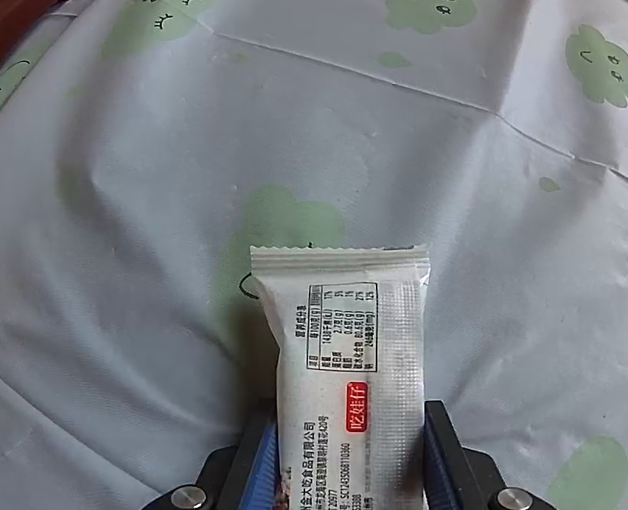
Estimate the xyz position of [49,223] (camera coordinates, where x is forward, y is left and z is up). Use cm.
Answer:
(14.7, 9.8, 1.3)

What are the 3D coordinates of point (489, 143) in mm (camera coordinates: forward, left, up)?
(157, -65, 43)

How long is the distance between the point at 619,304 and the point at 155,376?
0.495 ft

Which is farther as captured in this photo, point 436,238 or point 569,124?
point 569,124

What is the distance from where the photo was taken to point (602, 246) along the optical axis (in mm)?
137

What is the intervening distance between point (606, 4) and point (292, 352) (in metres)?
0.271

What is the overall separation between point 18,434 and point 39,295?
4.8 cm

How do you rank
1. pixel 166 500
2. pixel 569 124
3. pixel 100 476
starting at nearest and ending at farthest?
pixel 166 500 < pixel 100 476 < pixel 569 124

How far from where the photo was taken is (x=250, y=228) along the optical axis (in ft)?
0.473

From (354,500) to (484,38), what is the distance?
19.6 cm

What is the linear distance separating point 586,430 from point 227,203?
135mm

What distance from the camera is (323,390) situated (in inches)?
4.21

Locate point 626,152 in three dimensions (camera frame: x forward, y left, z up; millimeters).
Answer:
(155, -131, 47)

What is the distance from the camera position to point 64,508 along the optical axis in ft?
0.346

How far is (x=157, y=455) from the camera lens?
11.3cm

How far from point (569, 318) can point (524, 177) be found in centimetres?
5.4

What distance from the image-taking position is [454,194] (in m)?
0.147

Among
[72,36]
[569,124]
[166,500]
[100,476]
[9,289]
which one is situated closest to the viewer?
[166,500]

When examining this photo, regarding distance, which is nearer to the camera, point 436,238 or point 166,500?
point 166,500

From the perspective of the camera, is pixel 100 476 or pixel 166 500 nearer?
pixel 166 500

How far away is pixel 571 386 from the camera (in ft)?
0.383

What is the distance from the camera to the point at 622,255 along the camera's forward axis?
135 millimetres

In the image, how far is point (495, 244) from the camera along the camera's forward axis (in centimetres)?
13.8
